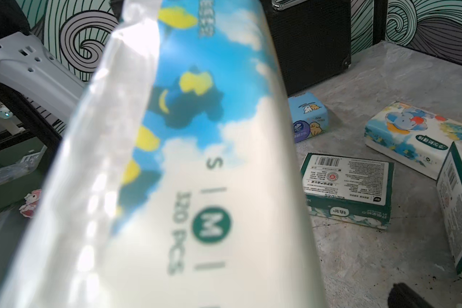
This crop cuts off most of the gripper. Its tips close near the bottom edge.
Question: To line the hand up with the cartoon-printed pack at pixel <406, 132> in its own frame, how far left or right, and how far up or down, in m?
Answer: You'd move 0.240 m to the right and 0.060 m down.

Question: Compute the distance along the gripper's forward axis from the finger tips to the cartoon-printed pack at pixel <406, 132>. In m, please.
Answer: 0.327 m forward.

